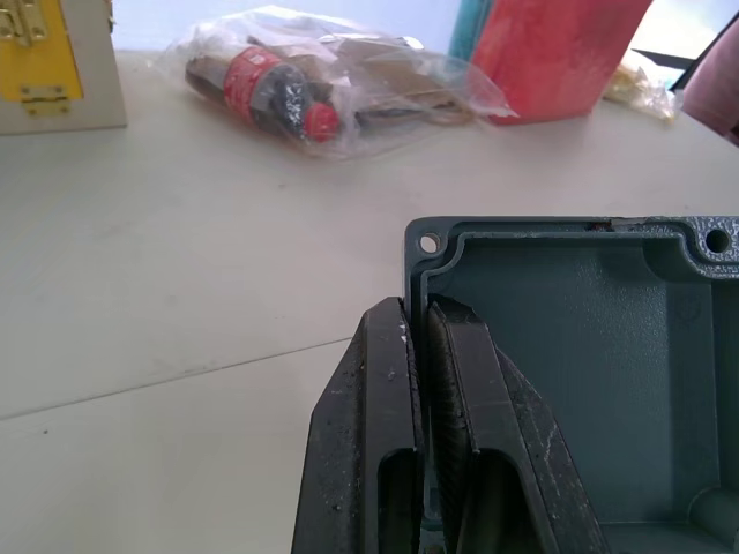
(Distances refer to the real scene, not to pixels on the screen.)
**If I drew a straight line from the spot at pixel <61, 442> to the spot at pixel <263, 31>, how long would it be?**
About 36.1 centimeters, straight-line.

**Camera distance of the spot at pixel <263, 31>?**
Somewhere near 40.6 centimeters.

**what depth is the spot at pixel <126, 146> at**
Somewhere near 35.0 centimeters.

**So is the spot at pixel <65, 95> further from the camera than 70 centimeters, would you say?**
no

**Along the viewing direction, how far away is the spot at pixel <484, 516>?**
Somewhere near 6.0 centimeters.

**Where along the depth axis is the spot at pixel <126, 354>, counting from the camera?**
The spot at pixel <126, 354> sits about 22.7 centimeters away.

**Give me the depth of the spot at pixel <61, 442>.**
Roughly 19.4 centimeters.

